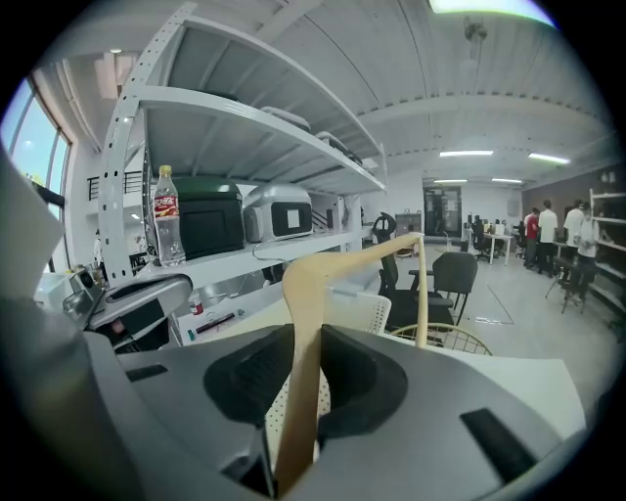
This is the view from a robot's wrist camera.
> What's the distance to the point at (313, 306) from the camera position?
0.123 meters.
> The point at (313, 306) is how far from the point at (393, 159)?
4.686 meters.
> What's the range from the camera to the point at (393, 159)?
3.312 meters.
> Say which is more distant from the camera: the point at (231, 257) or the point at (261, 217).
The point at (261, 217).
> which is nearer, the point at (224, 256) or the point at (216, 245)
The point at (224, 256).
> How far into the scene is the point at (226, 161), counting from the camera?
0.602 meters.
